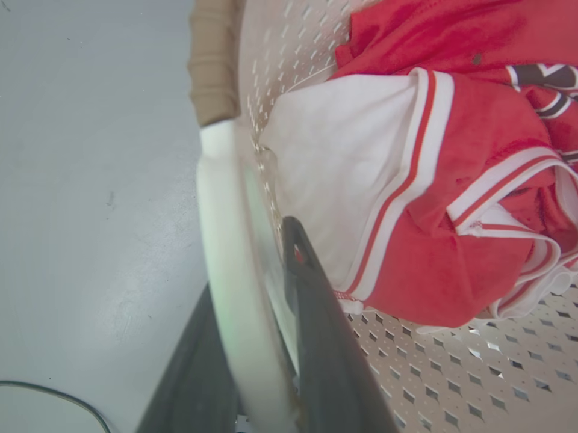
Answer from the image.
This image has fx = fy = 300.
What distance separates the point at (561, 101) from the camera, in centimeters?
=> 18.0
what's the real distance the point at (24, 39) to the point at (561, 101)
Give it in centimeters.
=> 56.5
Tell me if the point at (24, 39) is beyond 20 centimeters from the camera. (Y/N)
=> Y.
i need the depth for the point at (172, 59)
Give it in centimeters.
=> 37.3
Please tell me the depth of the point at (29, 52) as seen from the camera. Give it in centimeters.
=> 35.1
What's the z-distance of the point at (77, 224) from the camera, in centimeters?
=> 39.6
